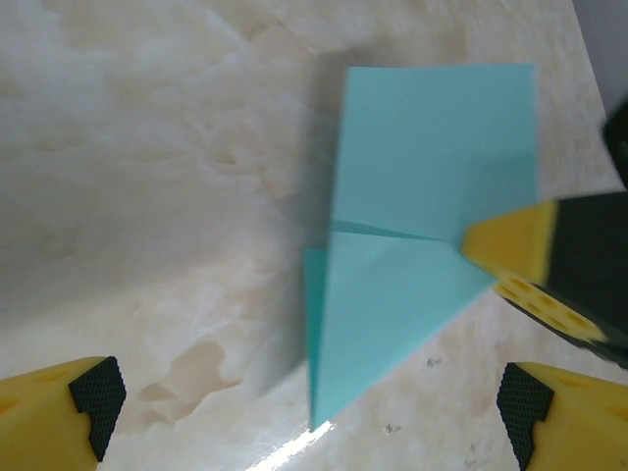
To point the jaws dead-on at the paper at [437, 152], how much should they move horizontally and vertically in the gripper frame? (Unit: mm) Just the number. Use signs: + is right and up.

63, 26

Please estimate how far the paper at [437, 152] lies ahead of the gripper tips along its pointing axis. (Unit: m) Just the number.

0.122

